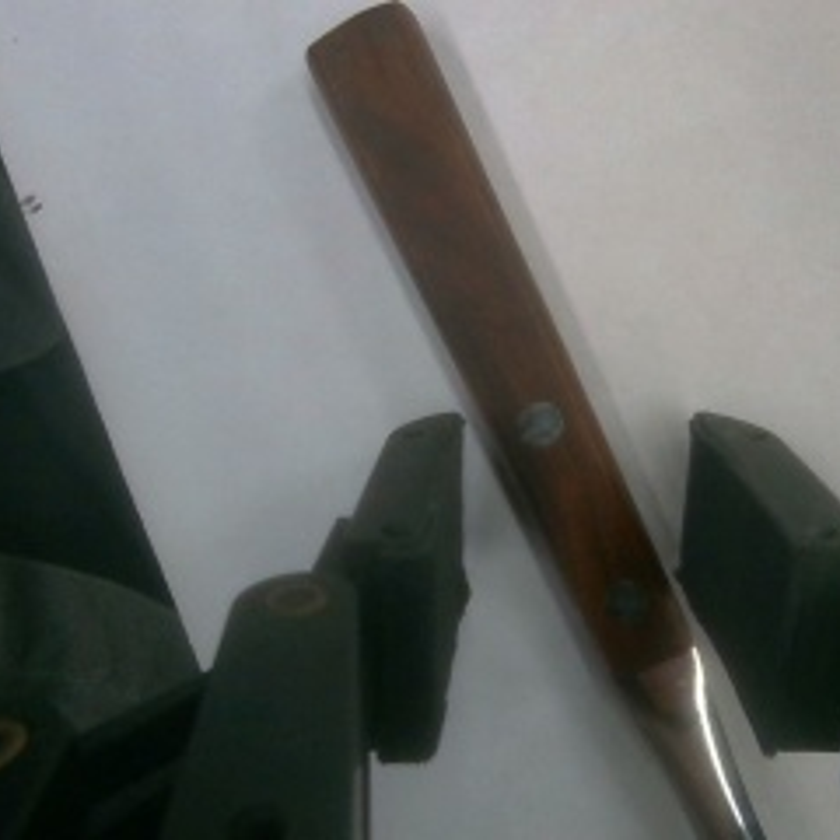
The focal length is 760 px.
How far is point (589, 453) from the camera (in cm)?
10.9
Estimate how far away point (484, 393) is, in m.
0.110
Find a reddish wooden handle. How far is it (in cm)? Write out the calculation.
Location: (376, 71)
Endpoints: (455, 364), (550, 320)
Apparent size = √((550 − 455)² + (364 − 320)²) = 105 px
Physical size ≈ 1.5 cm
Distance = focal length × physical size ÷ apparent size = 760 × 1.5 ÷ 105 = 10.9 cm
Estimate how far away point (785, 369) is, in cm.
11.3
